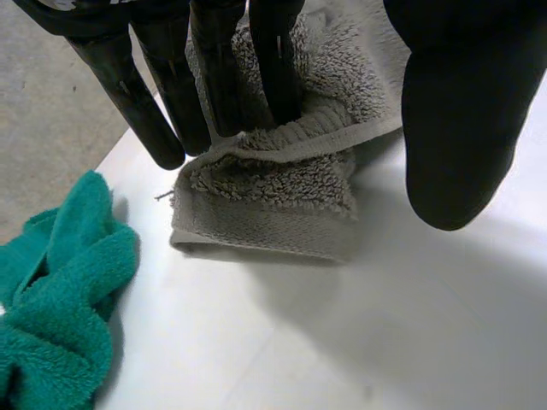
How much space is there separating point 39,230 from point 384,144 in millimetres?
370

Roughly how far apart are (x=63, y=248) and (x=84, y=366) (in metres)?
0.138

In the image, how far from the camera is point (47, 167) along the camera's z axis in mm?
605

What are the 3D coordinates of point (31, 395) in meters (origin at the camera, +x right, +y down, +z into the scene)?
(-0.147, 0.113, 0.201)

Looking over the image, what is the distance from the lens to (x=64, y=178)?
0.628m

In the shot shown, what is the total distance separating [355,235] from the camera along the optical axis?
0.539ft

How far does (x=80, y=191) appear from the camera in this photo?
341 mm

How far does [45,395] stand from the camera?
20.1cm

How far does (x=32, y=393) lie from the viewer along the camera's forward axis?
0.660ft

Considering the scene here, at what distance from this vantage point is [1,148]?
0.546 meters

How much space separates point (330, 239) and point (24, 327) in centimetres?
20.8

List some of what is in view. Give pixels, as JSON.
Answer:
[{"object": "towel", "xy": [274, 188]}, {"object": "crumpled green cloth", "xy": [60, 298]}]

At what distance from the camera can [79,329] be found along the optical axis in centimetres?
22.5

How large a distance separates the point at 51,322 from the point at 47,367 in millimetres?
32

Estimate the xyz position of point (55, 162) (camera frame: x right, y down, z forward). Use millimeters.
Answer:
(-401, -83, 611)
